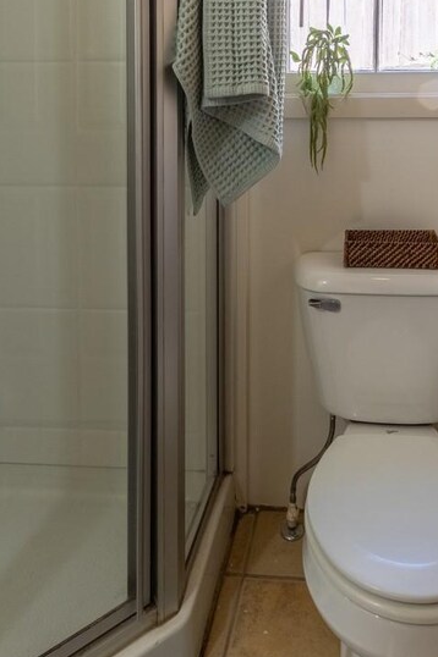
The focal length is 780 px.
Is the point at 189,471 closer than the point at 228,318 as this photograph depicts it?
Yes

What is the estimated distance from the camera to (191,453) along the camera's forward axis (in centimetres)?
168

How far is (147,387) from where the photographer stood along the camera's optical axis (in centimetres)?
142

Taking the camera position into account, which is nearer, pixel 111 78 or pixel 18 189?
pixel 111 78

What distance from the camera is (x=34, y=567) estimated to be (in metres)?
1.66

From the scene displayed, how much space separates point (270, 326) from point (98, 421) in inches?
21.1

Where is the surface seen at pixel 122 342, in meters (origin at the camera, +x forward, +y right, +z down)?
(1.53, -0.19, 0.03)

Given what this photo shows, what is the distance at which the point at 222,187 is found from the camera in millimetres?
1469

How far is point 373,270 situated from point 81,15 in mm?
860

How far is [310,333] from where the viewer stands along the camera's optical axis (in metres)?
1.81

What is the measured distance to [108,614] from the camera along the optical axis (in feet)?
4.76

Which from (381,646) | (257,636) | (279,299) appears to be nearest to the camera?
(381,646)

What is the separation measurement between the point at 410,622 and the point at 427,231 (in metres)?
0.99

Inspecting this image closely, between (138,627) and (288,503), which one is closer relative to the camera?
(138,627)

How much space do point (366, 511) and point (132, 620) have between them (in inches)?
18.2

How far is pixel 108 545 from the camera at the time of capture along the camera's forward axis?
1604 mm

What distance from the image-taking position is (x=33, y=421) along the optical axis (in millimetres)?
1949

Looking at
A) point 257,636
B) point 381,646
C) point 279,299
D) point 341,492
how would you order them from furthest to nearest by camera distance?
point 279,299 > point 257,636 > point 341,492 > point 381,646

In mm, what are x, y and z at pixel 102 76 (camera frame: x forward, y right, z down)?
(1554, -239, -518)

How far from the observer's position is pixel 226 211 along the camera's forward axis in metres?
1.96

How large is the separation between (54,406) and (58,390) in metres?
0.04

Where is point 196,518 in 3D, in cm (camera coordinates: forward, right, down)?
(177, -5, 41)

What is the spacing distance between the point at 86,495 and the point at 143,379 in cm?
54
